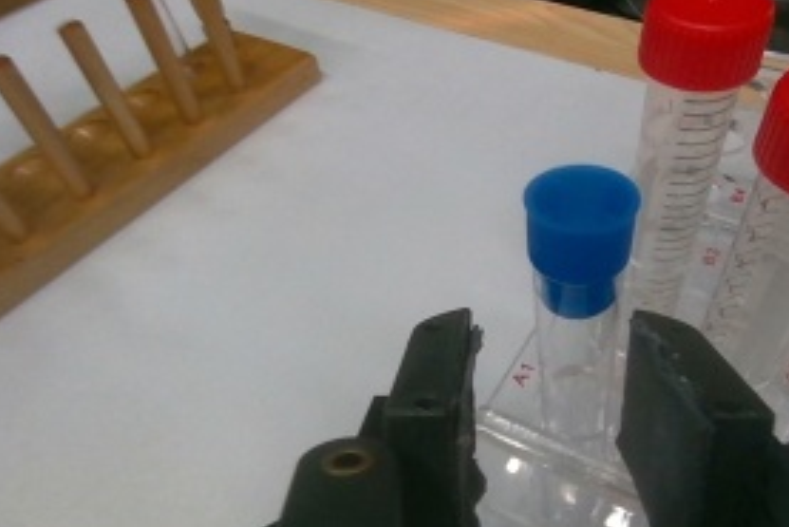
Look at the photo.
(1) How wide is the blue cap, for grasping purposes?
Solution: I'd say 1.4 centimeters.
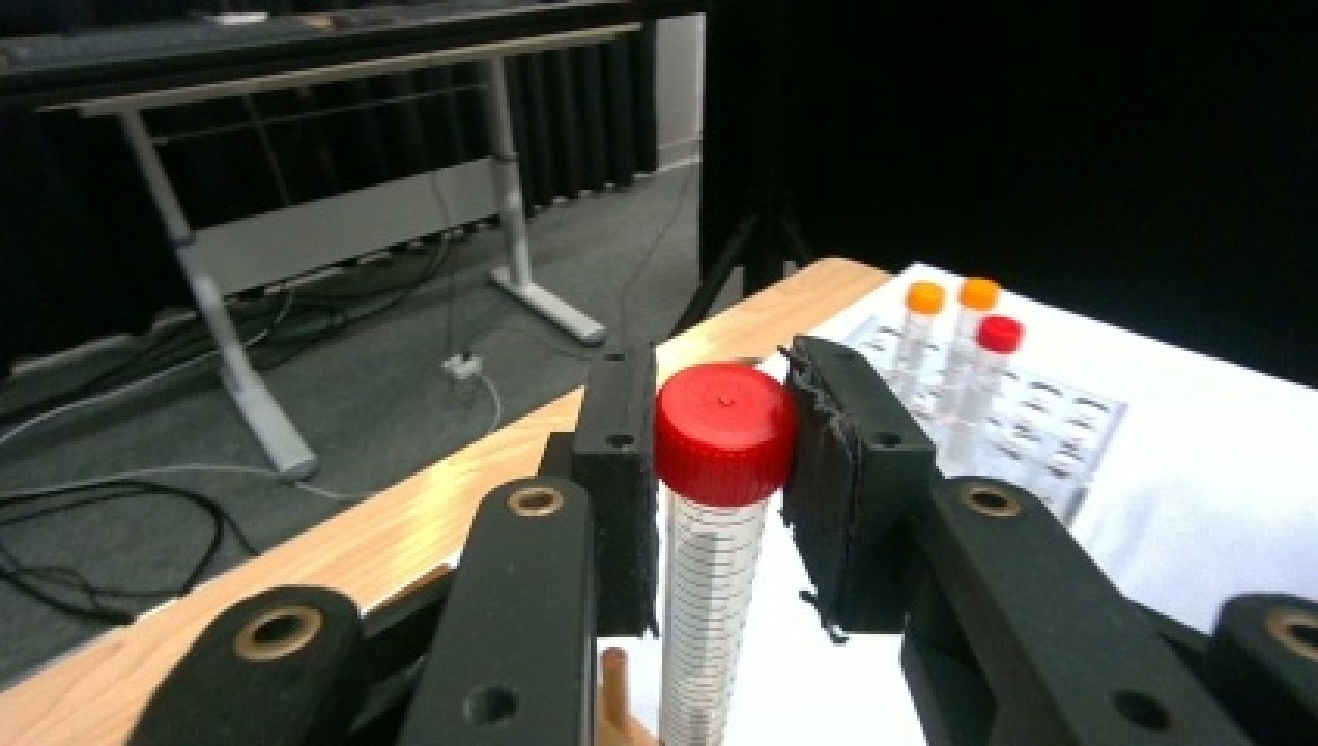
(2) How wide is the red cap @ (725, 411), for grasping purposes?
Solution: I'd say 1.8 centimeters.
